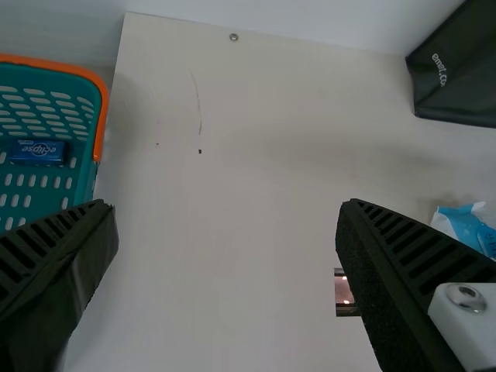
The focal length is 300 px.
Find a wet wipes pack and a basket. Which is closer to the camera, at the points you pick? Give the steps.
Wet wipes pack: at (28, 151), depth ≈ 49.1 cm
Basket: at (54, 101), depth ≈ 41.7 cm
Comparison: 41.7 < 49.1
Answer: basket
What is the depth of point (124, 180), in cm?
38.7
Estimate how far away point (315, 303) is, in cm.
38.5
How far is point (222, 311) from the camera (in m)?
0.361
